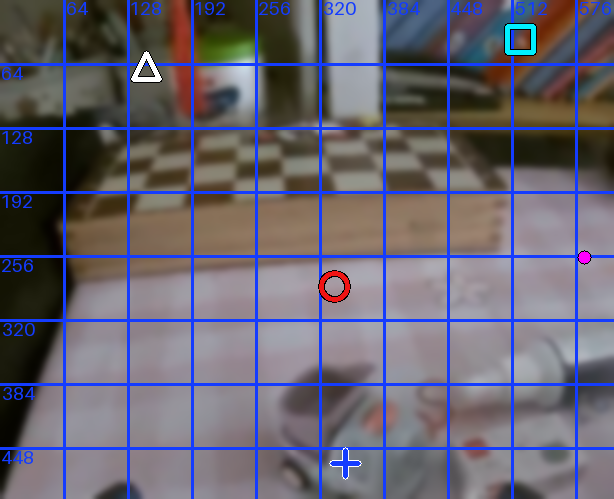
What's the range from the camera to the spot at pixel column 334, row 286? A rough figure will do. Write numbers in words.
thirty-four centimetres

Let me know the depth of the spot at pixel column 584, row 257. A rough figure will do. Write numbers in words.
thirty-six centimetres

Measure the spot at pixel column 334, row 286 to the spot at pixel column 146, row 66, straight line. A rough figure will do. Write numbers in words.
thirty-eight centimetres

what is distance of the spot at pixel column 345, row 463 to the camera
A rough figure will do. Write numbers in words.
twenty centimetres

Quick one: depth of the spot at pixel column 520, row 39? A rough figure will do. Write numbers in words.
fifty-two centimetres

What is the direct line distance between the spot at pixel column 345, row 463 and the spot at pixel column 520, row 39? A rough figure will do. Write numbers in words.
forty-eight centimetres

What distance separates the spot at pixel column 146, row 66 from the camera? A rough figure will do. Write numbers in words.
fifty-nine centimetres

